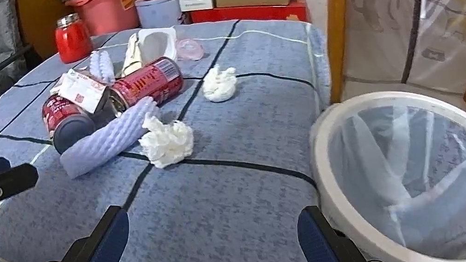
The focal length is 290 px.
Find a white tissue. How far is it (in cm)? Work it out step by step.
Pixel: (167, 143)
Opposite edges: (141, 138), (192, 150)
Apparent span = √((192 − 141)² + (150 − 138)²) = 52 px
True span ≈ 4.7 cm
Distance from the camera = focal length × true span ÷ apparent span = 290 × 4.7 ÷ 52 = 26.2 cm
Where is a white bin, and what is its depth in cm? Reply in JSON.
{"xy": [427, 191], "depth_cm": 30.8}
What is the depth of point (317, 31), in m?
0.513
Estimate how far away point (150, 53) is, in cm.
43.4
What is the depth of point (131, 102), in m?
0.307
